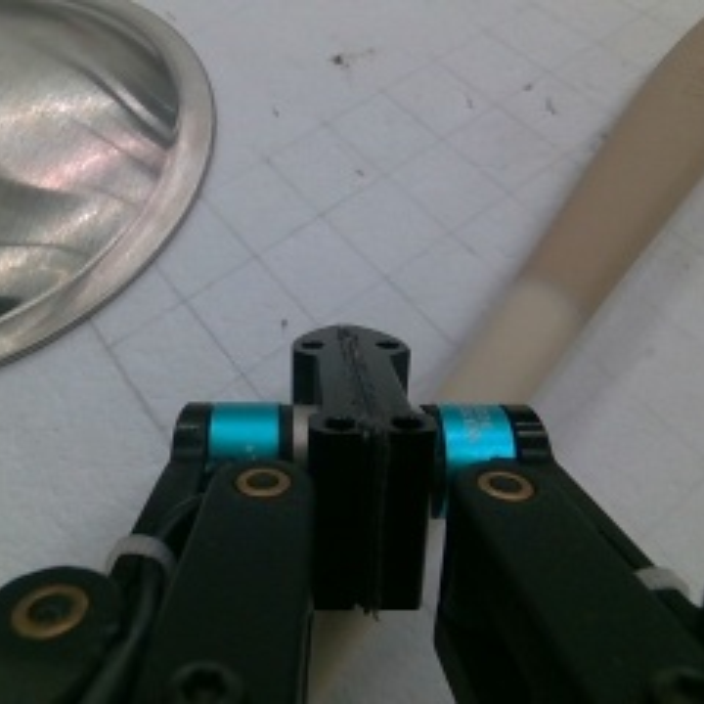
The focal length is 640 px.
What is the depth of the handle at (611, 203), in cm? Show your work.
Physical size ≈ 1.9 cm
Edges: (582, 181), (652, 234)
Size in the image = sqrt((652 - 582)^2 + (234 - 181)^2) = 88 px
Distance from the camera = focal length * physical size / size in the image = 640 * 1.9 / 88 = 13.8 cm
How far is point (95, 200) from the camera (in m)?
0.16
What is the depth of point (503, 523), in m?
0.06
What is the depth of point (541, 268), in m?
0.14
